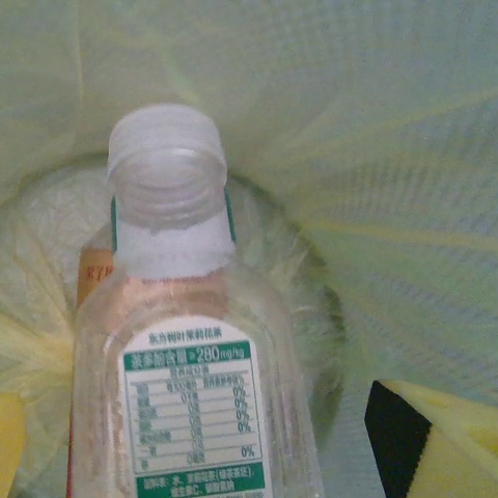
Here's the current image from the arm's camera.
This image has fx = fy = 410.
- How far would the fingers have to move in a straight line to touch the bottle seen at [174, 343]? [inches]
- 0.5 inches
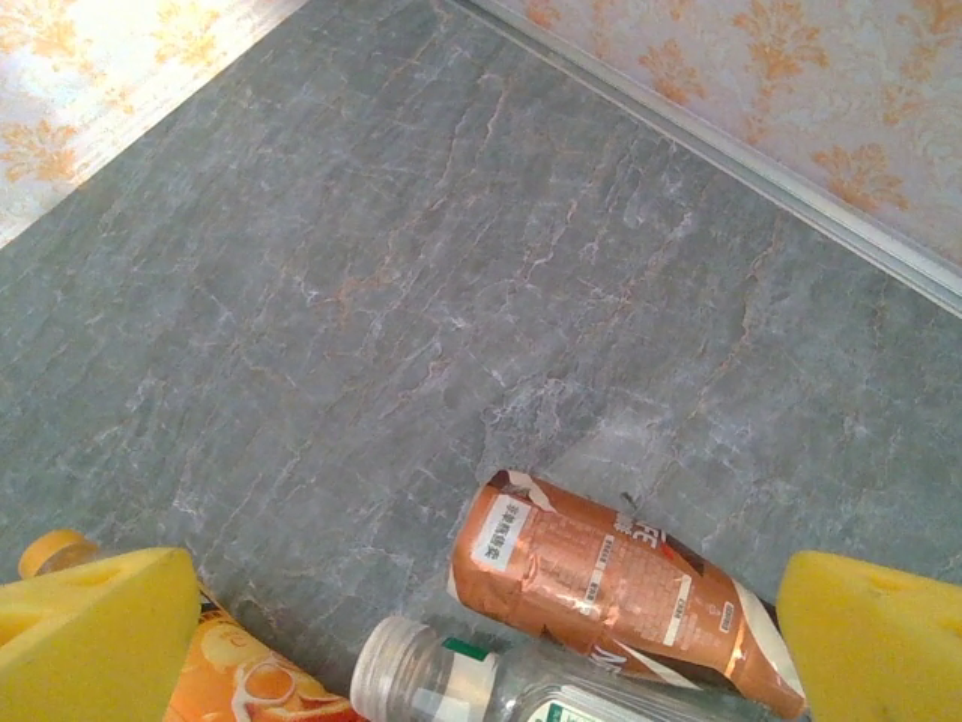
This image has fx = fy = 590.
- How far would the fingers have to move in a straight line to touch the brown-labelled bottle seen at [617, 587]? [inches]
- 5.3 inches
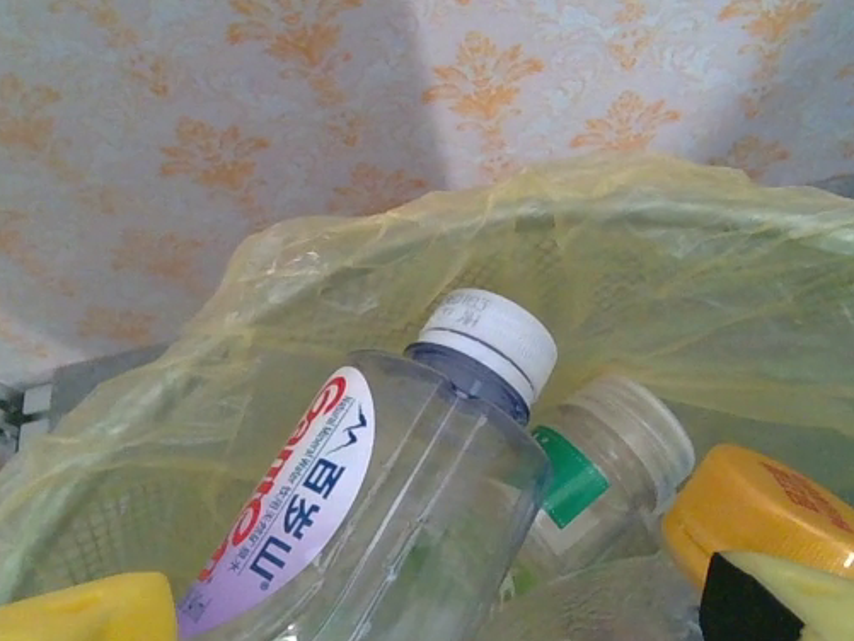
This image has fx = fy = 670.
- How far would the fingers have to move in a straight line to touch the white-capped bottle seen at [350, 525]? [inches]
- 1.2 inches
